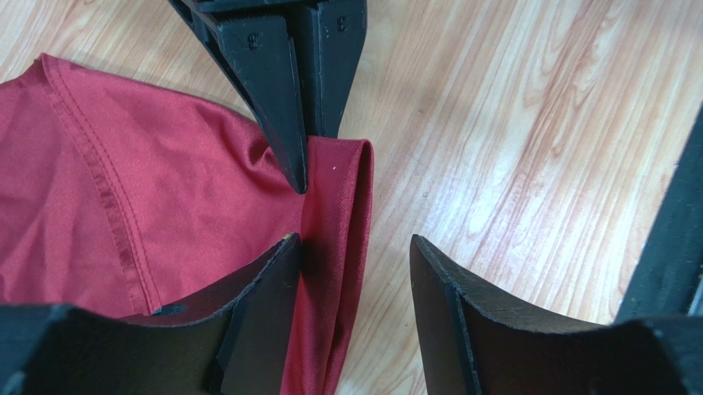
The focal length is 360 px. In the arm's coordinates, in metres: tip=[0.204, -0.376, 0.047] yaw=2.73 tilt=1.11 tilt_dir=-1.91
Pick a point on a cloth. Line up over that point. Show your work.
Cloth: at (150, 201)
Where the gripper would land: (354, 246)
Error right in the image ≈ -0.125 m
Error up in the image ≈ 0.031 m
Image right, in the arm's axes = (cos(yaw), sin(yaw)) = (cos(2.73), sin(2.73)) = (-0.916, 0.400)
Image up, in the arm's axes = (-sin(yaw), cos(yaw)) = (-0.400, -0.916)
Move = error right * image right + error up * image up = -0.125 * (-0.916, 0.400) + 0.031 * (-0.400, -0.916) = (0.102, -0.078) m
Target = tip + move = (0.204, -0.376) + (0.102, -0.078) = (0.306, -0.454) m
Distance to move = sqrt(0.102^2 + (-0.078)^2) = 0.128 m
Lined up before the move (within 0.02 m)? 0.128 >= 0.02, so no
